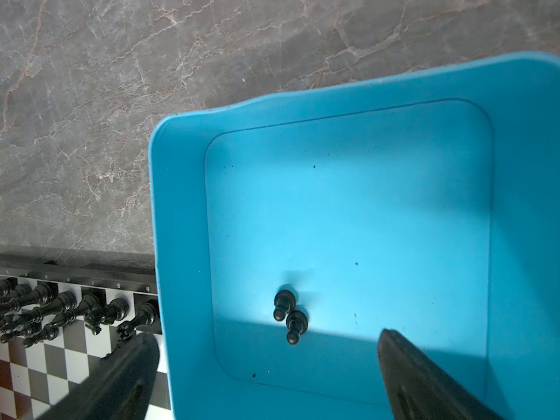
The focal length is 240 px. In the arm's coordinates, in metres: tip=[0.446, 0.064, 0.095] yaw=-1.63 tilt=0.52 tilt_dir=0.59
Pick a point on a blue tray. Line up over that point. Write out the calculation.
Blue tray: pixel (397, 196)
Where the gripper would land: (300, 276)
Offset right in the picture ≈ 0.061 m
Offset up in the picture ≈ 0.054 m
Picture right, in the arm's axes = (cos(yaw), sin(yaw)) = (cos(-1.63), sin(-1.63)) = (-0.059, -0.998)
Picture up, in the arm's axes = (-sin(yaw), cos(yaw)) = (0.998, -0.059)
Move = offset right * picture right + offset up * picture up = 0.061 * (-0.059, -0.998) + 0.054 * (0.998, -0.059) = (0.050, -0.064) m
Goal = tip + move = (0.446, 0.064) + (0.050, -0.064) = (0.496, 0.000) m
Distance to move = sqrt(0.050^2 + (-0.064)^2) = 0.081 m
Lined up to begin with (within 0.02 m)? 0.081 >= 0.02, so no
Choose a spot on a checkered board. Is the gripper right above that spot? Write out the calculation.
Checkered board: pixel (37, 373)
Where the gripper would land: (300, 276)
Offset right in the picture ≈ -0.281 m
Offset up in the picture ≈ -0.124 m
Picture right, in the arm's axes = (cos(yaw), sin(yaw)) = (cos(-1.63), sin(-1.63)) = (-0.059, -0.998)
Picture up, in the arm's axes = (-sin(yaw), cos(yaw)) = (0.998, -0.059)
Move = offset right * picture right + offset up * picture up = -0.281 * (-0.059, -0.998) + (-0.124) * (0.998, -0.059) = (-0.107, 0.288) m
Goal = tip + move = (0.446, 0.064) + (-0.107, 0.288) = (0.339, 0.352) m
Distance to move = sqrt((-0.107)^2 + 0.288^2) = 0.307 m
Lined up (within 0.02 m)? 0.307 >= 0.02, so no
